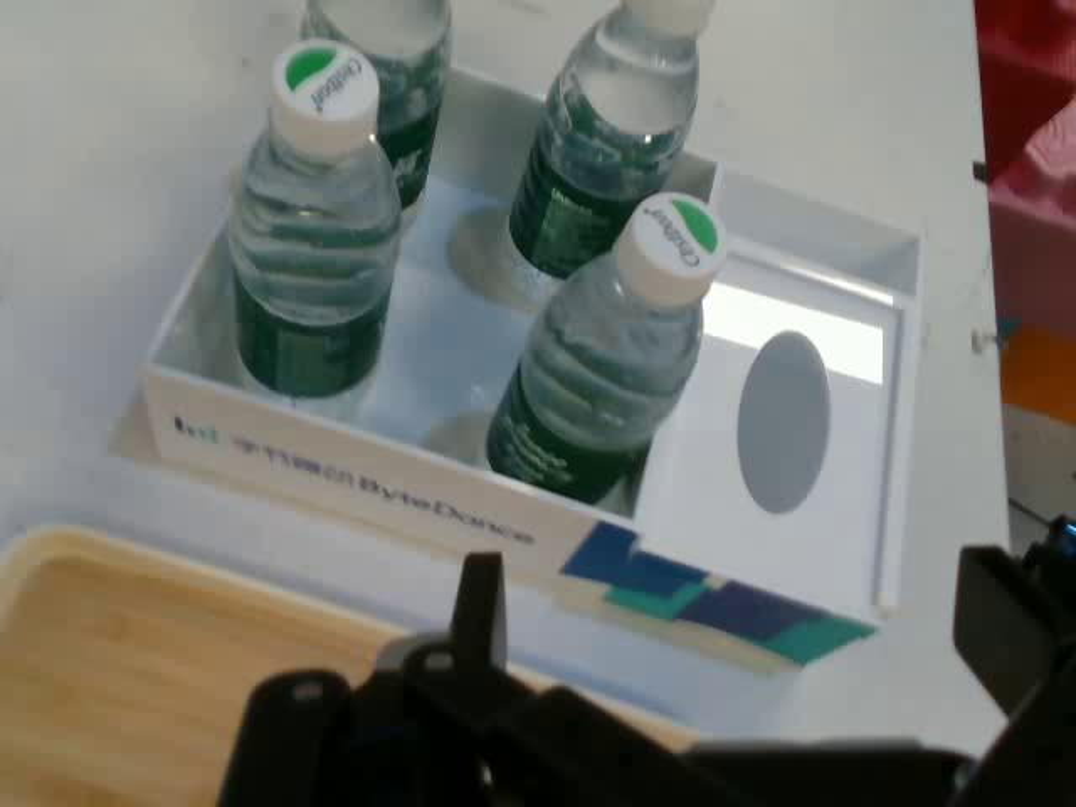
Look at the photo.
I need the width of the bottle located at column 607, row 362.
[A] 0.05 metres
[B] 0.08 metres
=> A
